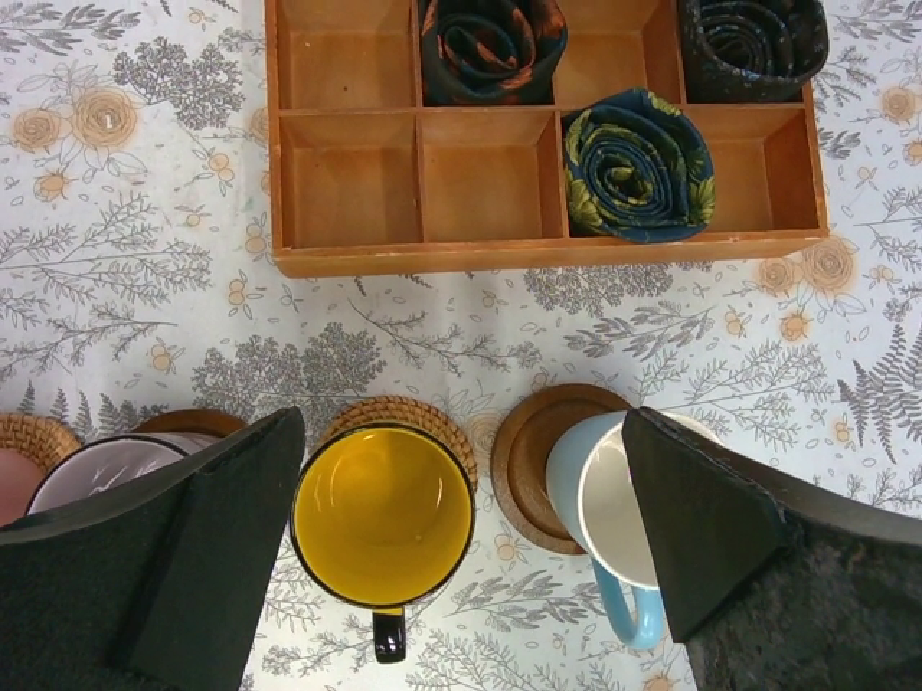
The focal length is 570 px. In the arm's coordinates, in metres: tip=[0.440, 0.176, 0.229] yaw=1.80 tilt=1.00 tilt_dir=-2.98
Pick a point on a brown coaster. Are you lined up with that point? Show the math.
Brown coaster: at (539, 421)
Spot straight below the gripper: (435, 421)
Gap right in the image ≈ 0.067 m
Gap up in the image ≈ 0.000 m
Image right, in the arm's axes = (cos(yaw), sin(yaw)) = (cos(1.80), sin(1.80)) = (-0.227, 0.974)
Image up, in the arm's axes = (-sin(yaw), cos(yaw)) = (-0.974, -0.227)
Move = gap right * image right + gap up * image up = 0.067 * (-0.227, 0.974) + 0.000 * (-0.974, -0.227) = (-0.015, 0.065) m
Target = tip + move = (0.440, 0.176) + (-0.015, 0.065) = (0.425, 0.241) m
Distance to move = sqrt((-0.015)^2 + 0.065^2) = 0.067 m
Lined up (within 0.02 m)? 0.067 >= 0.02, so no
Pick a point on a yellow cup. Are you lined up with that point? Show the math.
Yellow cup: at (382, 511)
Spot straight below the gripper: (435, 421)
Gap right in the image ≈ -0.032 m
Gap up in the image ≈ -0.055 m
Image right, in the arm's axes = (cos(yaw), sin(yaw)) = (cos(1.80), sin(1.80)) = (-0.227, 0.974)
Image up, in the arm's axes = (-sin(yaw), cos(yaw)) = (-0.974, -0.227)
Move = gap right * image right + gap up * image up = -0.032 * (-0.227, 0.974) + (-0.055) * (-0.974, -0.227) = (0.061, -0.019) m
Target = tip + move = (0.440, 0.176) + (0.061, -0.019) = (0.501, 0.157) m
Distance to move = sqrt(0.061^2 + (-0.019)^2) = 0.064 m
Lined up (within 0.02 m)? 0.064 >= 0.02, so no
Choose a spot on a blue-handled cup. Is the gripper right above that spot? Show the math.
Blue-handled cup: at (615, 521)
Spot straight below the gripper: (435, 421)
Gap right in the image ≈ 0.108 m
Gap up in the image ≈ -0.060 m
Image right, in the arm's axes = (cos(yaw), sin(yaw)) = (cos(1.80), sin(1.80)) = (-0.227, 0.974)
Image up, in the arm's axes = (-sin(yaw), cos(yaw)) = (-0.974, -0.227)
Move = gap right * image right + gap up * image up = 0.108 * (-0.227, 0.974) + (-0.060) * (-0.974, -0.227) = (0.034, 0.119) m
Target = tip + move = (0.440, 0.176) + (0.034, 0.119) = (0.474, 0.295) m
Distance to move = sqrt(0.034^2 + 0.119^2) = 0.124 m
Lined up (within 0.02 m)? 0.124 >= 0.02, so no
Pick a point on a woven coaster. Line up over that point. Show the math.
Woven coaster: at (43, 439)
Spot straight below the gripper: (435, 421)
Gap right in the image ≈ -0.236 m
Gap up in the image ≈ -0.011 m
Image right, in the arm's axes = (cos(yaw), sin(yaw)) = (cos(1.80), sin(1.80)) = (-0.227, 0.974)
Image up, in the arm's axes = (-sin(yaw), cos(yaw)) = (-0.974, -0.227)
Move = gap right * image right + gap up * image up = -0.236 * (-0.227, 0.974) + (-0.011) * (-0.974, -0.227) = (0.064, -0.227) m
Target = tip + move = (0.440, 0.176) + (0.064, -0.227) = (0.504, -0.051) m
Distance to move = sqrt(0.064^2 + (-0.227)^2) = 0.236 m
Lined up already (within 0.02 m)? 0.236 >= 0.02, so no
